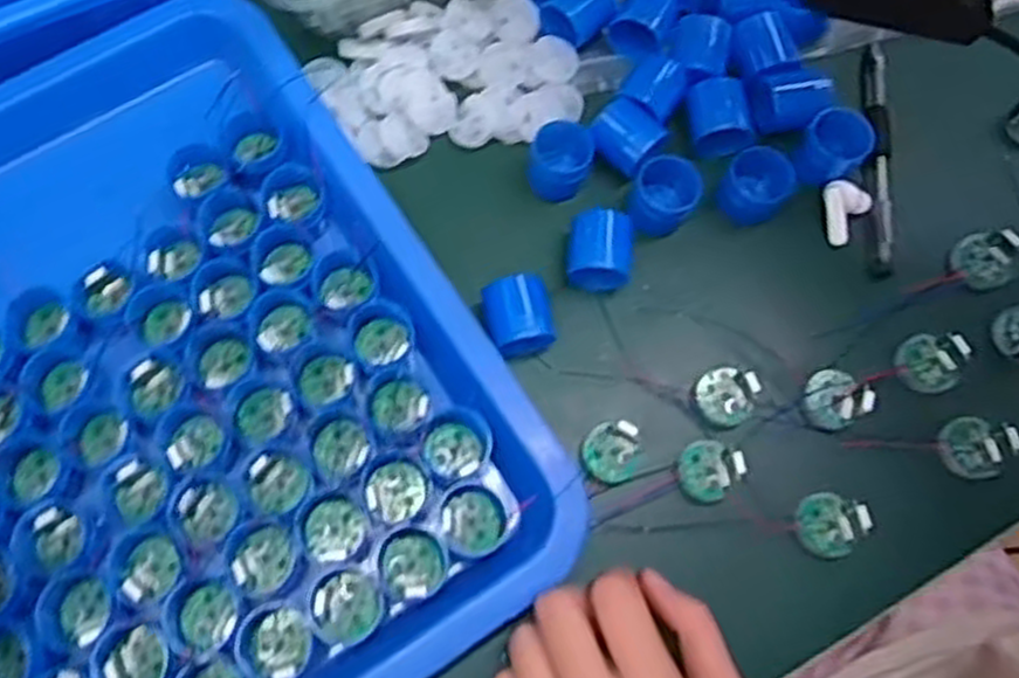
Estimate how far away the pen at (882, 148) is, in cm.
44.7
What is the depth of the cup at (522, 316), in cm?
41.2
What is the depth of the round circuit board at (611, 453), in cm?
39.1
